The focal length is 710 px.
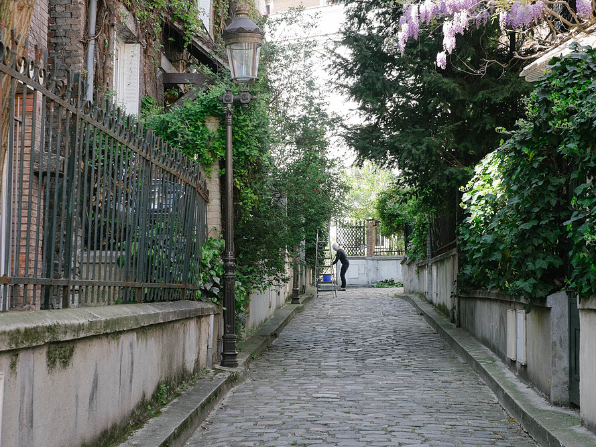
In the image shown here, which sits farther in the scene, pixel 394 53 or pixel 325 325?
pixel 325 325

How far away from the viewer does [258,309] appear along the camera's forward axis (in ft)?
46.0

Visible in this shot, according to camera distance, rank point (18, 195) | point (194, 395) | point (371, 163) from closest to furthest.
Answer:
point (18, 195)
point (194, 395)
point (371, 163)

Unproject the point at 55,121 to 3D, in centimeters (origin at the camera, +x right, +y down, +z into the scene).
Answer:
(-159, -67, 469)

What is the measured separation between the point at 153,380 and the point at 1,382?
9.57ft

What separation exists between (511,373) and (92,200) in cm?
567

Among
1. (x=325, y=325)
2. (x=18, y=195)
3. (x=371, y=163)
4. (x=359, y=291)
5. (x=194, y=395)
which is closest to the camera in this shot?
(x=18, y=195)

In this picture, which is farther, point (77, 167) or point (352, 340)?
point (352, 340)

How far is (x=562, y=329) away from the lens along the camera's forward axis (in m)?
6.80

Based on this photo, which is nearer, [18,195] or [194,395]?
[18,195]

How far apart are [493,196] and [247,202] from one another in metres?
3.37

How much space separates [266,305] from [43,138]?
11205mm

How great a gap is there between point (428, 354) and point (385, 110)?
448 cm

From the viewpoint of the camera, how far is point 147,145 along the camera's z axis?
22.0 ft

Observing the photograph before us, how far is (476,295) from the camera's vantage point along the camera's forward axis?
11.8 meters

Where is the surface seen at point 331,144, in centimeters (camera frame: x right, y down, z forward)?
(63, -149, 1344)

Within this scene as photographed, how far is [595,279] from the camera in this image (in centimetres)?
539

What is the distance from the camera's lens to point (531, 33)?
490 inches

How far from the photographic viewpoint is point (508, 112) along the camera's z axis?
12.6 metres

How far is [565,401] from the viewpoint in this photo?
6.67 meters

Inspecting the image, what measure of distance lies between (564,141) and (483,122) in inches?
246

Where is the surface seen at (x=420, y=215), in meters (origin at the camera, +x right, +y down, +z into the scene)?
(3.37, -0.22, 19.65)

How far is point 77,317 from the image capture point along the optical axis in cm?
451
